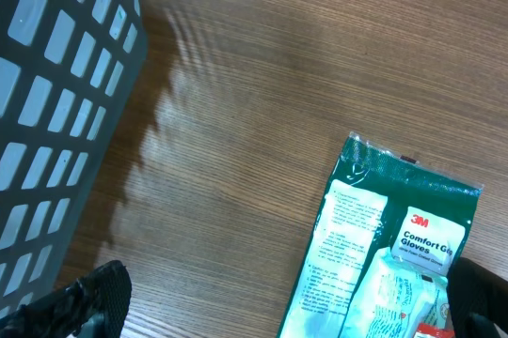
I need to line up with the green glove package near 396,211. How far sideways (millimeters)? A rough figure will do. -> 95 right
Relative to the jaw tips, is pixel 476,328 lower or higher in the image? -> lower
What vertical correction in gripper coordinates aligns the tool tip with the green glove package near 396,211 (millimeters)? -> 81 down
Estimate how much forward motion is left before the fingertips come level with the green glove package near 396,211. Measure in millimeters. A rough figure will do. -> 158
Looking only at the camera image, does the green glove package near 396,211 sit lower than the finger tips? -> no
